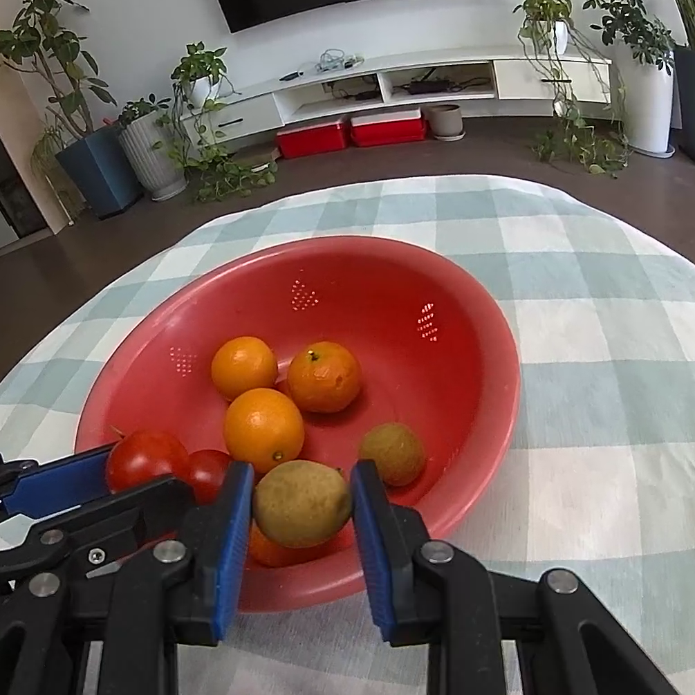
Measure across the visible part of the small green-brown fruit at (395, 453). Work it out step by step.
Physical size: about 2.9 cm
Edges: (371, 429), (419, 477)
Size in the image = sqrt((419 - 371)^2 + (477 - 429)^2) = 68 px
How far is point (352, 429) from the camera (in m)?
0.21
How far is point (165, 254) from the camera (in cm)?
42.0
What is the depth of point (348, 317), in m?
0.24
